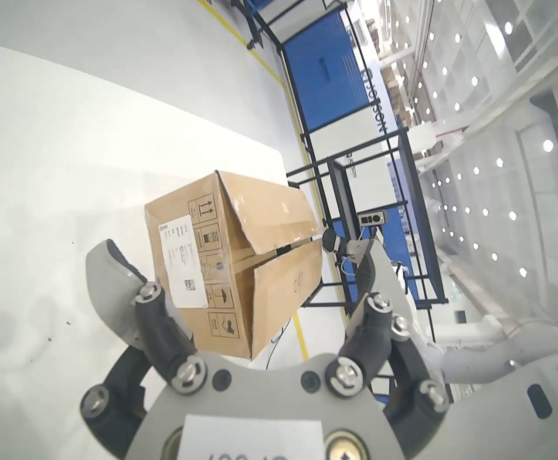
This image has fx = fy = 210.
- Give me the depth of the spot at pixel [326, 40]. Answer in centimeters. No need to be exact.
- About 282 centimeters.
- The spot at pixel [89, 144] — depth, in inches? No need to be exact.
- Close to 11 inches.
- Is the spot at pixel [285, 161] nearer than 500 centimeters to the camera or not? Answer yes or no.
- Yes
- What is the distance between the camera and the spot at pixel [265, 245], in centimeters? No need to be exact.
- The spot at pixel [265, 245] sits about 28 centimeters away.
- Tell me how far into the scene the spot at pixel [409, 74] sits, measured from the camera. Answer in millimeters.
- Close to 4109 millimeters.
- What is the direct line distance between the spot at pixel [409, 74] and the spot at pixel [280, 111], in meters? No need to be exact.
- My estimate is 3.60 meters.
